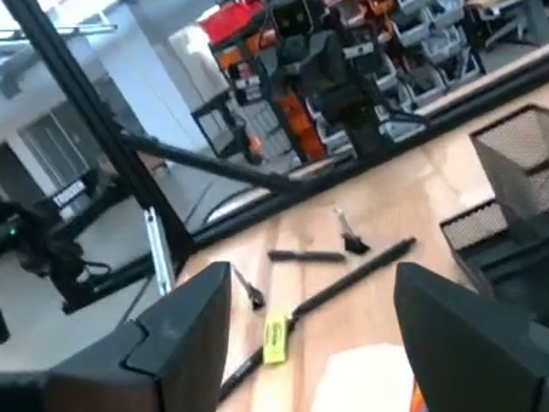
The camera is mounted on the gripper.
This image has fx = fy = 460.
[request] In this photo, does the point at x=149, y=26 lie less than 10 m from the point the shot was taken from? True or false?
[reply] true
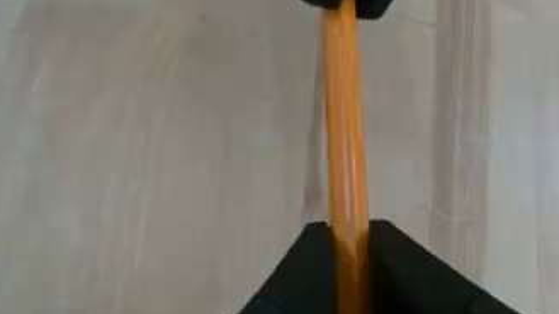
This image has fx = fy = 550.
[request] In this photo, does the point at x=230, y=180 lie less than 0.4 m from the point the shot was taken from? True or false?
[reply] true
